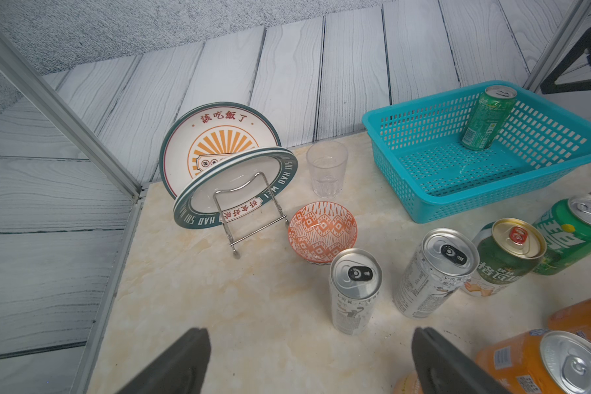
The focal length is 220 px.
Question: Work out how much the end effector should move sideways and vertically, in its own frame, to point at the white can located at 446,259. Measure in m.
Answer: right 0.145 m, down 0.057 m

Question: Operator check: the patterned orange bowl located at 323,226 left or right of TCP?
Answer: right

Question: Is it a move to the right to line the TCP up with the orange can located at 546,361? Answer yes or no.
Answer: yes

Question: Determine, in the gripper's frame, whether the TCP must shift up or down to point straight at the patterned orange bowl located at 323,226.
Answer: down

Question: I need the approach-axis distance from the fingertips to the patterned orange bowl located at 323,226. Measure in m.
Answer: ~0.290 m

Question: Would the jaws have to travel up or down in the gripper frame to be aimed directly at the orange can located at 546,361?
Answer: down

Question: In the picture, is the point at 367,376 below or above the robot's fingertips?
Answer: below

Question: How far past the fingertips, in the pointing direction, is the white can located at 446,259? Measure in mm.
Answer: ~117 mm

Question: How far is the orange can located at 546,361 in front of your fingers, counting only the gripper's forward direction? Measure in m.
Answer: ~0.052 m

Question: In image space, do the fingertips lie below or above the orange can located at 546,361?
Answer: above

